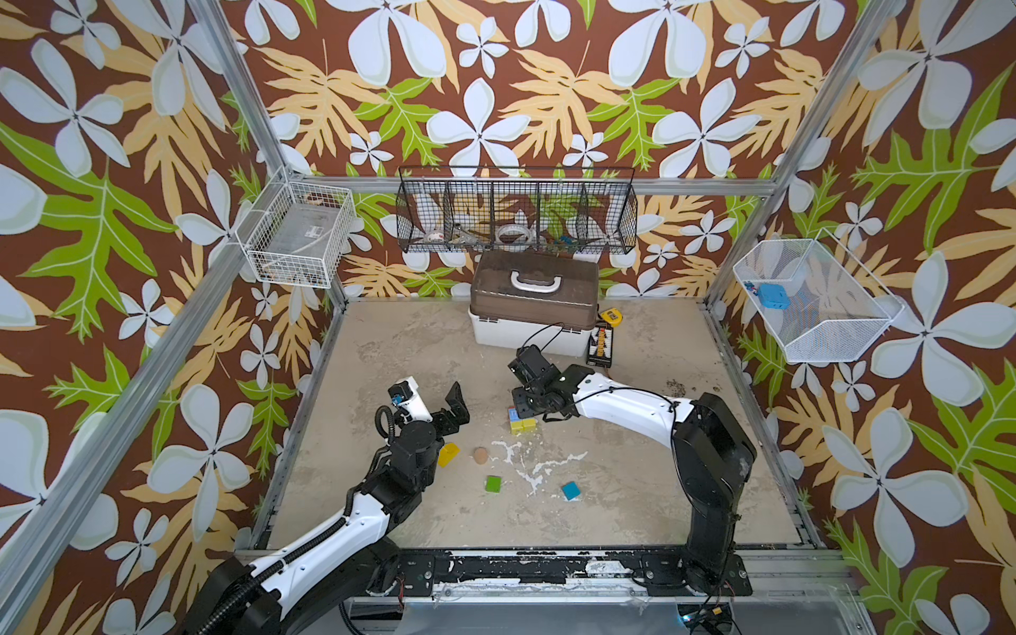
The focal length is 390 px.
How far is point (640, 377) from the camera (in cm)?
105.4
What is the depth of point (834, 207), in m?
0.80
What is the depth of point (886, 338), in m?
0.68
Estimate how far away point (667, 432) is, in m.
0.51
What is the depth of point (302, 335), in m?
1.05
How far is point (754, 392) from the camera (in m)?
1.07
